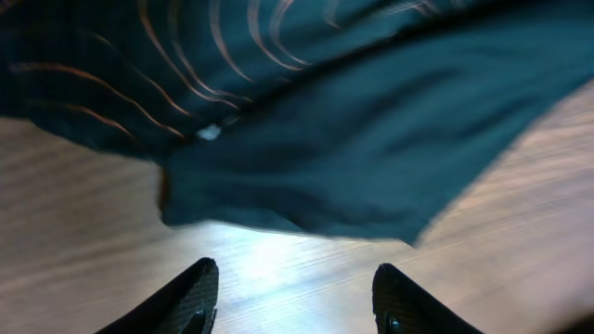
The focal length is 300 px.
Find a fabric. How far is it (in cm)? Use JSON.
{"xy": [320, 112], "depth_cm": 12.8}
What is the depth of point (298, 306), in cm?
21.3
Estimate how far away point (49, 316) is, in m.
0.153
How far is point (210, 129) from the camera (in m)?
0.126
